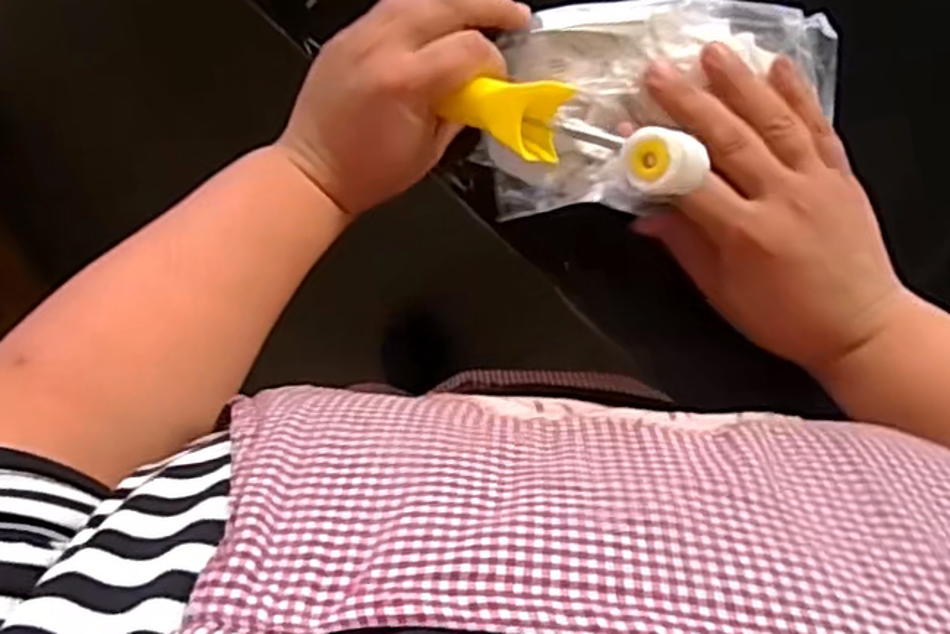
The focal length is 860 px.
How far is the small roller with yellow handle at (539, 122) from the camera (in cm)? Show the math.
Edge pixels: (449, 100), (709, 174)
True span ≈ 11.8 cm
Span in the image = sqrt((709 - 449)^2 + (174 - 100)^2) = 270 px
Depth = focal length * true span / span in the image = 860 * 11.8 / 270 = 37.6 cm
